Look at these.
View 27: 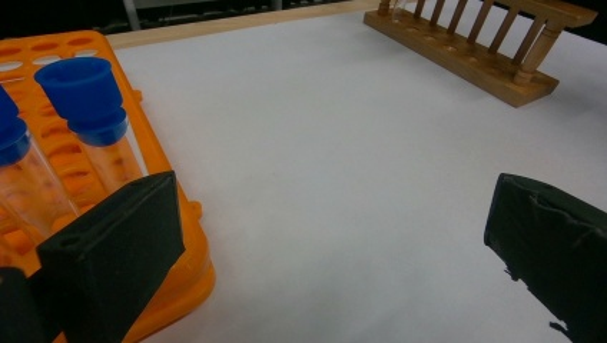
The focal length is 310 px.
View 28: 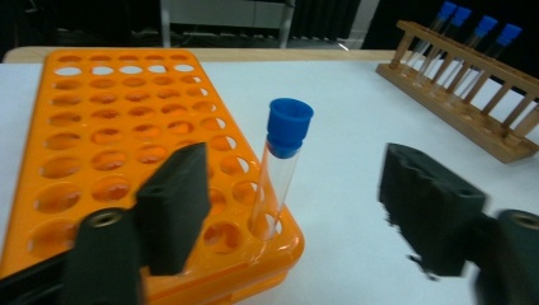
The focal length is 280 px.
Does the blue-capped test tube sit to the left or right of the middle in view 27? left
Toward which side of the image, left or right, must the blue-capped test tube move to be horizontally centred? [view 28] left
